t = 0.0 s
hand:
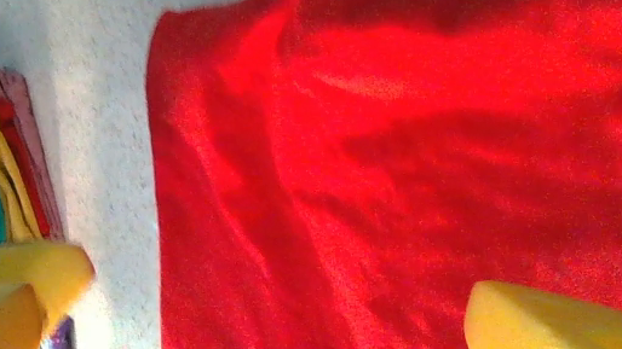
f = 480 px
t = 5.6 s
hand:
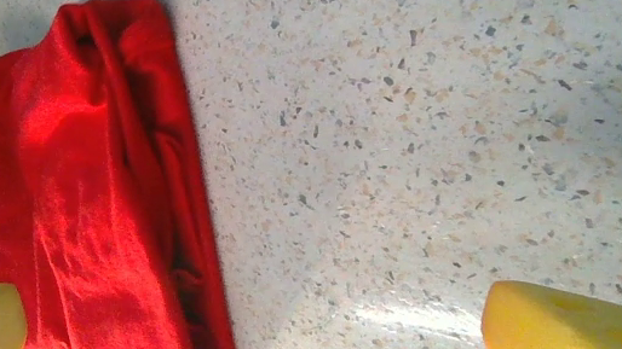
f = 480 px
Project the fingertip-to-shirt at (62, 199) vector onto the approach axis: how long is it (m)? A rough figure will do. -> Around 0.14 m
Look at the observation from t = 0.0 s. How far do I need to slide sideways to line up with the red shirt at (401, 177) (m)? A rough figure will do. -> Right by 0.05 m
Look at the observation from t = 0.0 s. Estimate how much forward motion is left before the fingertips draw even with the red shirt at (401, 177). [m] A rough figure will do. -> Around 0.07 m
